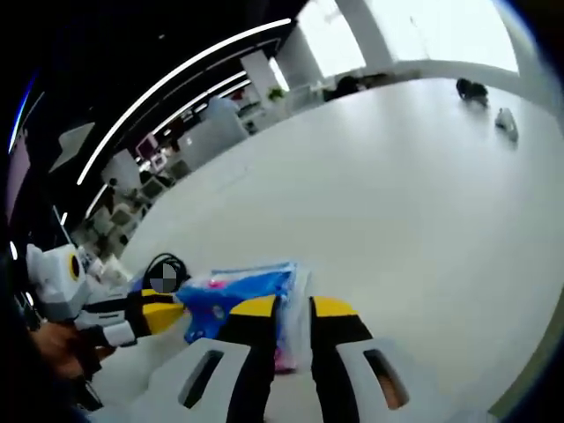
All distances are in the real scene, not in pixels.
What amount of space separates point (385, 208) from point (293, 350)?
17.5cm

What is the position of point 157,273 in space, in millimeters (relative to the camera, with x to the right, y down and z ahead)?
(-233, 102, 254)

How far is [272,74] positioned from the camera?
4128mm

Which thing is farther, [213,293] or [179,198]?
[179,198]

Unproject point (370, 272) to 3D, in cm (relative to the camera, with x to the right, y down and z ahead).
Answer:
(7.1, 5.1, 15.0)

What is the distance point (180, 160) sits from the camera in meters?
2.012

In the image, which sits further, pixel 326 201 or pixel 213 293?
pixel 326 201

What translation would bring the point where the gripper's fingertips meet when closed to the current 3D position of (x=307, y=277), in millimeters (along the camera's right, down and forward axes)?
(5, 5, 47)

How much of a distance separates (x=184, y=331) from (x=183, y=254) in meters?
0.173

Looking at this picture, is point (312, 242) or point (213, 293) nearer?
point (213, 293)

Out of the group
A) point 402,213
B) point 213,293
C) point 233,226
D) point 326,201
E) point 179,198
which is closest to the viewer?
point 213,293

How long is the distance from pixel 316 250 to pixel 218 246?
0.165 metres

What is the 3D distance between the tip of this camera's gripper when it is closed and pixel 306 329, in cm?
4.0

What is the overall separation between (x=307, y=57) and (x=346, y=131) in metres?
4.594

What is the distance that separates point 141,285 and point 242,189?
0.315 meters

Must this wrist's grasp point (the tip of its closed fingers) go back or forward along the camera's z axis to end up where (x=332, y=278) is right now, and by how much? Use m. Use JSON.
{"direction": "forward", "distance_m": 0.034}

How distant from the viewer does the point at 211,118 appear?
1008 millimetres

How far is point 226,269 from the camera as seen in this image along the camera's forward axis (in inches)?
9.12

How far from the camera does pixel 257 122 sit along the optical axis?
2.749 meters

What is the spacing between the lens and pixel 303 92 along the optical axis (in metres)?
2.086

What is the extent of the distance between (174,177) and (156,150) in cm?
115.1

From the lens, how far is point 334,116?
595 mm

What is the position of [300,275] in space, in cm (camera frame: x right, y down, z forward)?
(0.9, 6.0, 17.8)

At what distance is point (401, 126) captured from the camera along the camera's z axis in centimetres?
34.0

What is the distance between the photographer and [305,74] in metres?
3.920

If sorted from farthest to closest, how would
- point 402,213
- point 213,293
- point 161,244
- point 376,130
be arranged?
point 161,244
point 376,130
point 402,213
point 213,293

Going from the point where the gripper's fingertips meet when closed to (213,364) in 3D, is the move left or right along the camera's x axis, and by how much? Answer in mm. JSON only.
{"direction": "left", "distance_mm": 39}
